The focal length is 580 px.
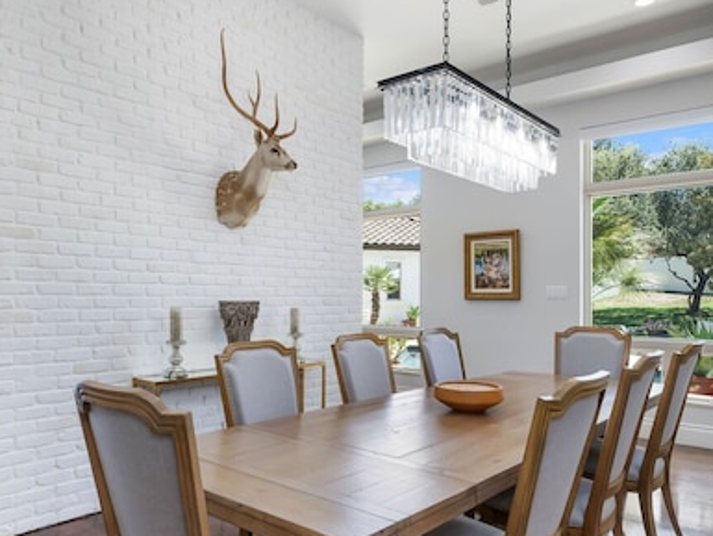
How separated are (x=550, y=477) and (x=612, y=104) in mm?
4514

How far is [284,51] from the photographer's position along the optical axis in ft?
14.0

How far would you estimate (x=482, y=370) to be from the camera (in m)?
5.76

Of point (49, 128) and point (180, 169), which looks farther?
point (180, 169)

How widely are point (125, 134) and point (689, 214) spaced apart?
171 inches

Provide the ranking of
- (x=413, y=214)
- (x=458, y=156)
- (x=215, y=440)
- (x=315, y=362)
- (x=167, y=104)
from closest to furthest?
(x=215, y=440), (x=458, y=156), (x=167, y=104), (x=315, y=362), (x=413, y=214)

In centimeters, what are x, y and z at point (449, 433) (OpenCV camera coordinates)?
(33, 60, 211)

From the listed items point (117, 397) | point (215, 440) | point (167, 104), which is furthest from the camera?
point (167, 104)

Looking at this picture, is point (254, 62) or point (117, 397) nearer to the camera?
point (117, 397)

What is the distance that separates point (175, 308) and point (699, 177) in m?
4.19

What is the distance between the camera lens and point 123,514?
1293 mm

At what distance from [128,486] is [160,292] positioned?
234 centimetres

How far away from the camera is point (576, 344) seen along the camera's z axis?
12.3 ft

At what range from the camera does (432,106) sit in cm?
256

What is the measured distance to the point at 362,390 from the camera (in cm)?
300

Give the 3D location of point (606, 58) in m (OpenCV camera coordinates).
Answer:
(2.11, -1.77, 5.11)

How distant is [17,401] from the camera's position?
2738 mm

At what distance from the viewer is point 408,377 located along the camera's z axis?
647cm

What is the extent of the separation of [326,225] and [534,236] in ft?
6.91

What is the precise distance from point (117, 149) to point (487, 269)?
3.73m

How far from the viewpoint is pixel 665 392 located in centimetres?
244

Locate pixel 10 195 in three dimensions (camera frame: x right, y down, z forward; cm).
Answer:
(-169, -35, 275)

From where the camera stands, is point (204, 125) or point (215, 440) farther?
point (204, 125)
